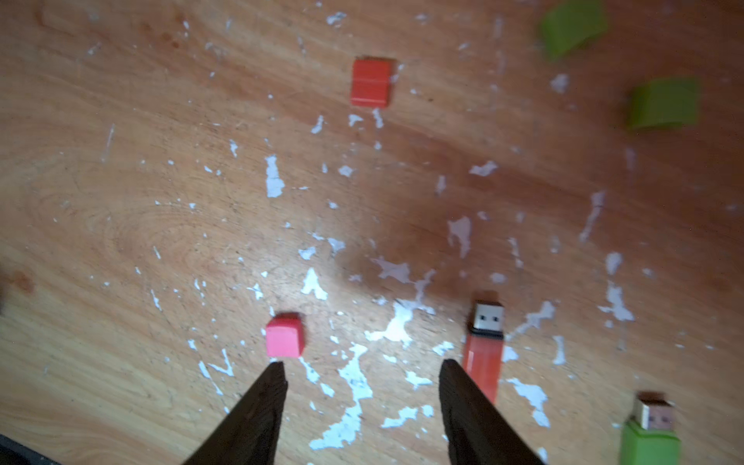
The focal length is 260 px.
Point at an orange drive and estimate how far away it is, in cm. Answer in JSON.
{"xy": [483, 354], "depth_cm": 12.7}
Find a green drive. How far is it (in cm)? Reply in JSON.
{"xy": [650, 435], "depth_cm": 12.6}
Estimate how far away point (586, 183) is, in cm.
11.8
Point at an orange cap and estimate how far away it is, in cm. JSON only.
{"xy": [371, 82], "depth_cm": 11.6}
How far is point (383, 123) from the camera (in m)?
0.124
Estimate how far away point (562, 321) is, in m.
0.129
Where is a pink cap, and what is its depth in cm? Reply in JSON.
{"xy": [284, 334], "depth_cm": 13.7}
